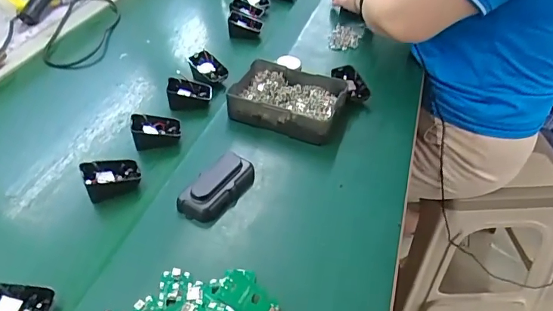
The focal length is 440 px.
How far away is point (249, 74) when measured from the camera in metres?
0.708

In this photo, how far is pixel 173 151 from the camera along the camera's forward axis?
0.624 m

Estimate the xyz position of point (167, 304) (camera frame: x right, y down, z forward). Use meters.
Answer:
(-0.108, 0.148, 0.435)

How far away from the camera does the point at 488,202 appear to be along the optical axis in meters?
0.911

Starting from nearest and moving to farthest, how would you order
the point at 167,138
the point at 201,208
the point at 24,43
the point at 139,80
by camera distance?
the point at 201,208 → the point at 167,138 → the point at 139,80 → the point at 24,43

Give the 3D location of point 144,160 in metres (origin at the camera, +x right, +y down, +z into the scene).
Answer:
(-0.184, 0.007, 0.606)

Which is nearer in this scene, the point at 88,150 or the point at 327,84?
the point at 88,150

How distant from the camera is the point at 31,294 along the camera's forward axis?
16.84 inches

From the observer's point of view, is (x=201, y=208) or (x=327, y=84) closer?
(x=201, y=208)

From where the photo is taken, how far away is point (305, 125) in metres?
0.620

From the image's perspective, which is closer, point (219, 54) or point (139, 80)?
point (139, 80)

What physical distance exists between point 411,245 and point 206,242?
30.40 inches

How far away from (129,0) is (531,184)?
107.0cm

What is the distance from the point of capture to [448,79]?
80.5cm

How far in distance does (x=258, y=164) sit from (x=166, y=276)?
20.5 cm

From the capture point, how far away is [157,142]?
0.617 m

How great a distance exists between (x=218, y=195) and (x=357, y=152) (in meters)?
0.206

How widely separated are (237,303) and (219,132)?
28.1 cm

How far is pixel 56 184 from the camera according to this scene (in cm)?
58.5

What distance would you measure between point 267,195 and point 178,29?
54.7cm

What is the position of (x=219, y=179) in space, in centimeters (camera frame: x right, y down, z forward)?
(-7.0, 3.0, 53.5)

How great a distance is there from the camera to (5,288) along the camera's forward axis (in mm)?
424

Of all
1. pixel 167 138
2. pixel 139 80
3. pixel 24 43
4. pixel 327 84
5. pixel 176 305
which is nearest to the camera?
pixel 176 305
